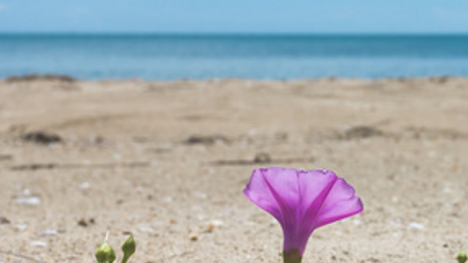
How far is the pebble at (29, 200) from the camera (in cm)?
139.1
